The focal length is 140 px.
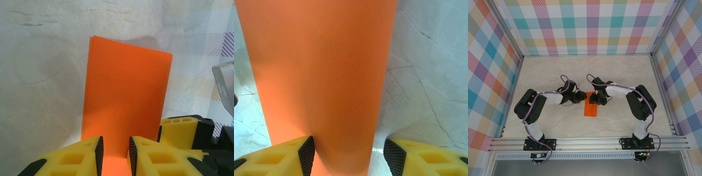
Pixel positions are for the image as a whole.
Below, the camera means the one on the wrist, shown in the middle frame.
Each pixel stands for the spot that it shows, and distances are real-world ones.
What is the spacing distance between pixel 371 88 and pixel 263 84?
0.244 ft

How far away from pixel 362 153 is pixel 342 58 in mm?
64

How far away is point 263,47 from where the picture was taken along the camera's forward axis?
0.279 ft

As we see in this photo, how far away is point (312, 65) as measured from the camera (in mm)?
81

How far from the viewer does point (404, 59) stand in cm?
6.6

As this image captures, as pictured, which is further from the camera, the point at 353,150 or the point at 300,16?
the point at 353,150

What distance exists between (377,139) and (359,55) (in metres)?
0.05

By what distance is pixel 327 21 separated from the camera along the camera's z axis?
0.226 ft

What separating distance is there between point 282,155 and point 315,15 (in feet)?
0.23

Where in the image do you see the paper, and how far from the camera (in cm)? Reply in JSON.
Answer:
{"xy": [322, 66], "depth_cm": 7.9}

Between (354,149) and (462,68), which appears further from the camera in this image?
(354,149)

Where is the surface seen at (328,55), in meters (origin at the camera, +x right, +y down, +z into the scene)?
(-0.011, -0.017, 0.076)

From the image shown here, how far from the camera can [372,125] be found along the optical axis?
8.6 centimetres

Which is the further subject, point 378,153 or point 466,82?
point 378,153

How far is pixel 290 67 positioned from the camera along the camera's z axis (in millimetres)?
86

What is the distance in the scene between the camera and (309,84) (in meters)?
0.09

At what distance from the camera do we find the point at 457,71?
0.06 metres

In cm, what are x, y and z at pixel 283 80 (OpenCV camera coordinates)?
(-4.2, -0.5, 9.1)
